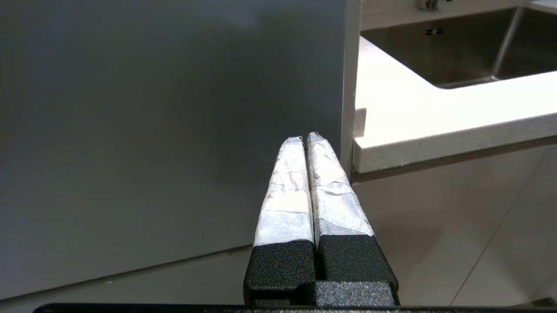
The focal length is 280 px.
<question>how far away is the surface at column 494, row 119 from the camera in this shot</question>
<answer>35.1 centimetres</answer>
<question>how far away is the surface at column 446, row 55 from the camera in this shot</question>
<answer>81.8 centimetres</answer>
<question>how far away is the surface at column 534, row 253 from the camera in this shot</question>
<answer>63.9 centimetres</answer>
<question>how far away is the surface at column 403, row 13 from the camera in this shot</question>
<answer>77.1 centimetres</answer>
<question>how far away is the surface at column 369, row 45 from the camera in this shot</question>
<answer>60.4 centimetres</answer>
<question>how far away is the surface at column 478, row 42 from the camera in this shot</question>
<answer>80.9 centimetres</answer>
